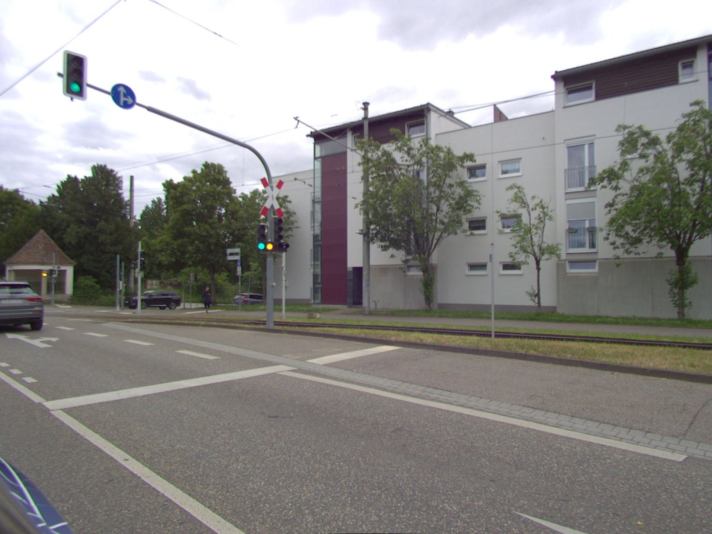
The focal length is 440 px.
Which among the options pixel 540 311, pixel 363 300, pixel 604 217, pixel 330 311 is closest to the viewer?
pixel 604 217

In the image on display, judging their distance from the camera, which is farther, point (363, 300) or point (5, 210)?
point (5, 210)

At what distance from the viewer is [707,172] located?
16913 mm

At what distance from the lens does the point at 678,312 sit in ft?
56.7

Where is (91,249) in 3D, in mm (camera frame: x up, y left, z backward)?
(1509, 23962, -41475)

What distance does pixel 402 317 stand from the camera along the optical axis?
21613 millimetres

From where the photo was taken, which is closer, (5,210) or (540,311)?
(540,311)

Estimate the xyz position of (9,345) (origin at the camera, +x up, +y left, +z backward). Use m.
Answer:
(-1.92, 8.61, -11.46)

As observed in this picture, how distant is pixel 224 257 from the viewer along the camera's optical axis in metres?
32.6

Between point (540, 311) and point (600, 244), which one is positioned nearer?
point (600, 244)

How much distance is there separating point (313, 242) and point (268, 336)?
2026 centimetres

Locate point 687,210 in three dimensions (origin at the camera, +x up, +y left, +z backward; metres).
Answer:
(1.76, -10.63, -13.77)

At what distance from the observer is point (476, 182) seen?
2297 cm

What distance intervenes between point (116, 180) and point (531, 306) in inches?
1503

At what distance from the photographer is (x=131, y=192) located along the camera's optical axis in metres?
43.3

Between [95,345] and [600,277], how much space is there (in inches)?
742

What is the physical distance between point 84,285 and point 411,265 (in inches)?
1217

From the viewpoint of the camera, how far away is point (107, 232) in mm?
40354

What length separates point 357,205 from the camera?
87.8 ft

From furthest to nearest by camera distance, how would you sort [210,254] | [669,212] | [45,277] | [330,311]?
[45,277]
[210,254]
[330,311]
[669,212]

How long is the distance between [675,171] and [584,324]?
5989 millimetres

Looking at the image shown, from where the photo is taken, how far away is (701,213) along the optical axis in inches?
548

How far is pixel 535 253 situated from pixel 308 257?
1757cm
